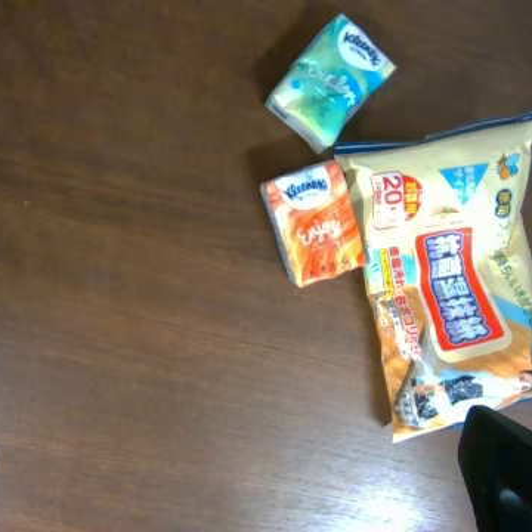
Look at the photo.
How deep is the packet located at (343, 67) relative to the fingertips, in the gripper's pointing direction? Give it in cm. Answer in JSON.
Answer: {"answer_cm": 27.0}
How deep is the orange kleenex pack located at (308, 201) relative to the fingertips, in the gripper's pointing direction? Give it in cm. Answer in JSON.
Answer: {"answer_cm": 23.5}
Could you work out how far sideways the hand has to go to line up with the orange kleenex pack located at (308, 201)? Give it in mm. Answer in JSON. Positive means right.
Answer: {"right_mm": 52}
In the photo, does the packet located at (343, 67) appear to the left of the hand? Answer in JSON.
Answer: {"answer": false}
